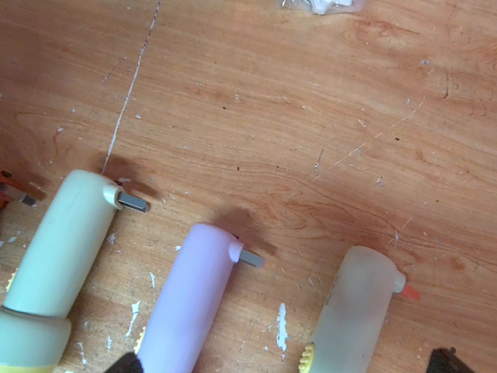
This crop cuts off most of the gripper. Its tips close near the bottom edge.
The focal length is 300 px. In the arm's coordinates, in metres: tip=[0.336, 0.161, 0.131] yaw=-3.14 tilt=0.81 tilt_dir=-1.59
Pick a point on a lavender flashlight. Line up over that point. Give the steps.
Lavender flashlight: pixel (213, 250)
Going straight down, the gripper lands at: (283, 336)
Error right in the image ≈ -0.046 m
Error up in the image ≈ 0.049 m
Image right, in the arm's axes = (cos(yaw), sin(yaw)) = (cos(-3.14), sin(-3.14)) = (-1.000, -0.002)
Image up, in the arm's axes = (-sin(yaw), cos(yaw)) = (0.002, -1.000)
Move = error right · image right + error up · image up = -0.046 · (-1.000, -0.002) + 0.049 · (0.002, -1.000) = (0.046, -0.049) m
Target = tip + move = (0.336, 0.161) + (0.046, -0.049) = (0.382, 0.112) m
Length of the move = √(0.046² + (-0.049)²) = 0.067 m
Lined up before moving (within 0.02 m)? 0.067 ≥ 0.02, so no
